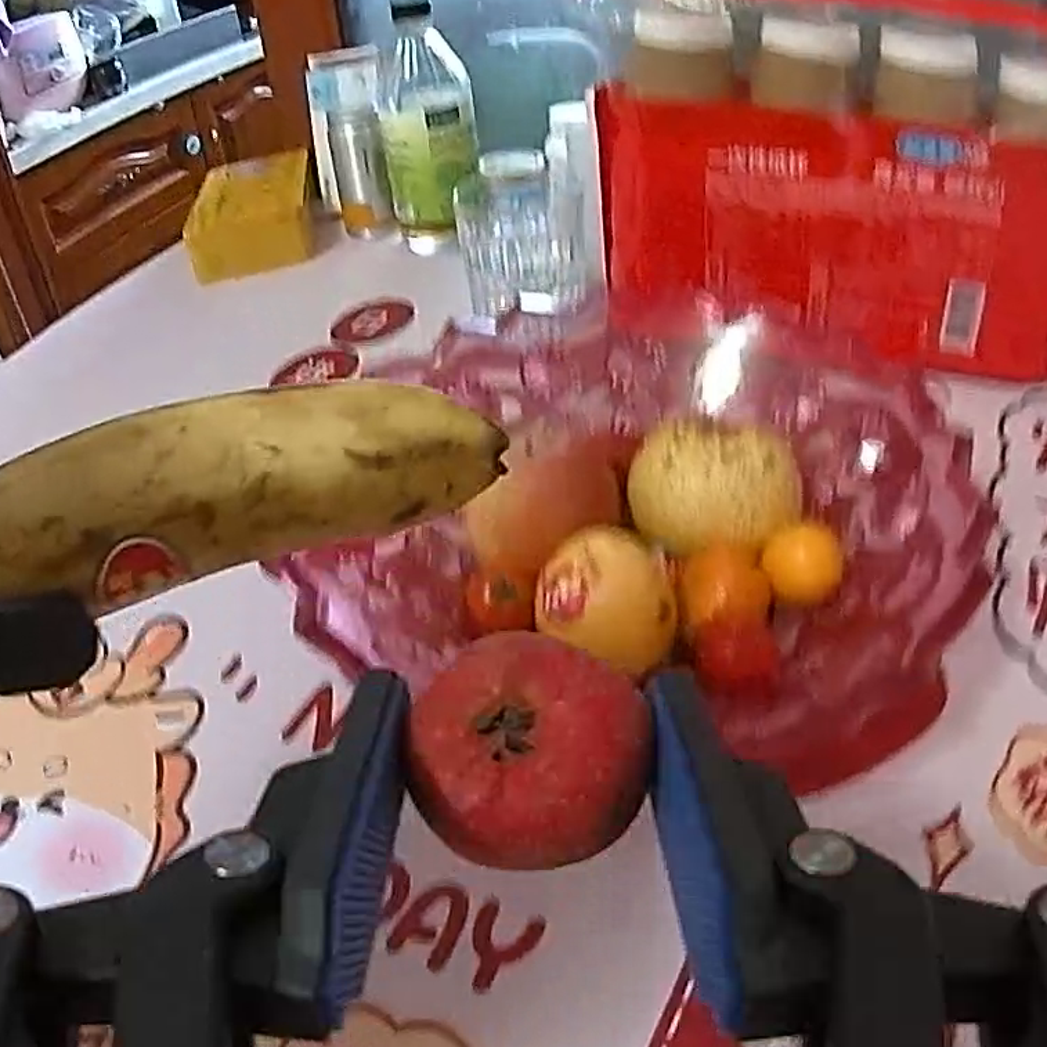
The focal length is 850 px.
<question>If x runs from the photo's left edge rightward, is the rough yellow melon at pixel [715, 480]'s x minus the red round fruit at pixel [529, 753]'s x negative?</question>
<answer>no</answer>
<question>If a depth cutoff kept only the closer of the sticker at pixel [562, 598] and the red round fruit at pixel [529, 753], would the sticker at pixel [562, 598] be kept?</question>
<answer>no</answer>
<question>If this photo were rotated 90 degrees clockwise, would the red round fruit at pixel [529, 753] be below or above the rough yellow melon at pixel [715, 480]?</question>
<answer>above</answer>
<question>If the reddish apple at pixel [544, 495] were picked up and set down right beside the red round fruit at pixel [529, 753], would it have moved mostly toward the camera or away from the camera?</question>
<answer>toward the camera</answer>
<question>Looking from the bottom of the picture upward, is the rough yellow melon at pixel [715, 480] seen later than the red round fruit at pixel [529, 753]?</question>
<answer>yes</answer>
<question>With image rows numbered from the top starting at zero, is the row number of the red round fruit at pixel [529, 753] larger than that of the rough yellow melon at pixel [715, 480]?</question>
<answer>yes</answer>
